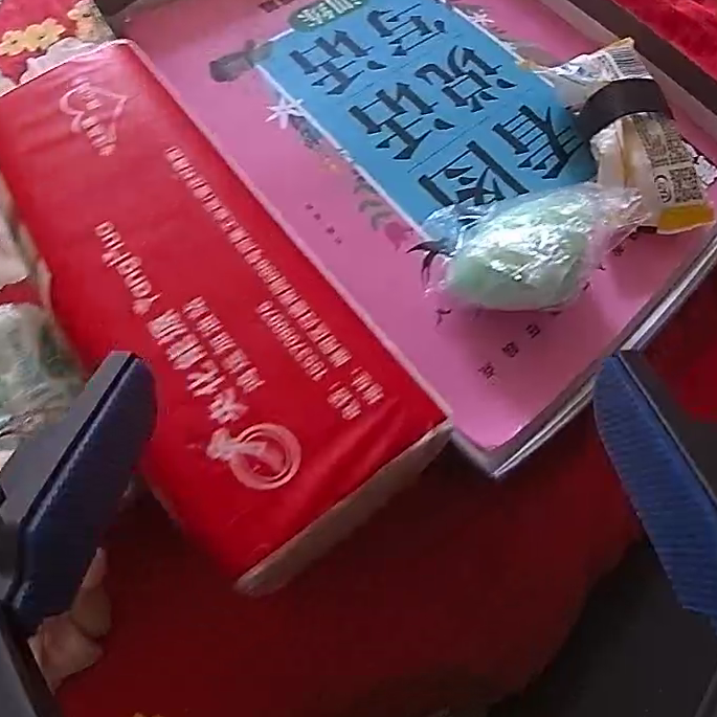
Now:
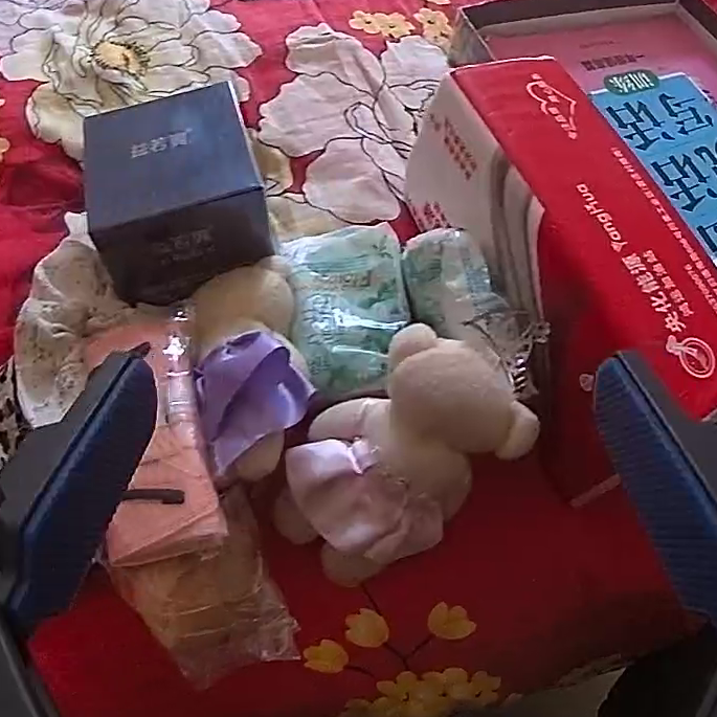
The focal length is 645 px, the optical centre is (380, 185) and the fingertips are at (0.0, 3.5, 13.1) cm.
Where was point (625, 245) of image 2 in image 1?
[156, 300]
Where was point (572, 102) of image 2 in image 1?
[121, 99]
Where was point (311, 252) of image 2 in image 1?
out of view
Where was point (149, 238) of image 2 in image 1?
out of view
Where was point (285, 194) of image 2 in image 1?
out of view
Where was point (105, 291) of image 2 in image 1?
out of view
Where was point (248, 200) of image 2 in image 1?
out of view
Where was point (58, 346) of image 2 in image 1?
out of view
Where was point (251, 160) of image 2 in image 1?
out of view
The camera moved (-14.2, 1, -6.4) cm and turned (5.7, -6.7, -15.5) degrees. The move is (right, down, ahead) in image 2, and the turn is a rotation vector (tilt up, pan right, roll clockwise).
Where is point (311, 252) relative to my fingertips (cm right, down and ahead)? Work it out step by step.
In image 1: out of view, so can't triangulate
Estimated depth ~ 28.8 cm
Right of the camera = (x - centre x) * depth / focal length = (311 - 380) * 28.8 / 645 = -3.1 cm
Down from the camera = (y - centre y) * depth / focal length = (252 - 185) * 28.8 / 645 = 3.0 cm
Offset = (right, down, depth) - fingertips = (-3.1, 3.0, 28.8) - (0.0, 3.5, 13.1) = (-3.1, -0.5, 15.7) cm
If I closed now, would that point be between the fingertips? no
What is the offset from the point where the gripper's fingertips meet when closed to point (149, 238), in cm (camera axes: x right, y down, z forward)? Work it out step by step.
In image 1: out of view, so can't triangulate
Estimated depth ~ 25.1 cm
Right of the camera ~ -9.4 cm
Down from the camera ~ 2.2 cm
Offset = (right, down, depth) - fingertips = (-9.4, 2.2, 25.1) - (0.0, 3.5, 13.1) = (-9.4, -1.3, 12.0) cm
If I closed now, would that point be between the fingertips? no
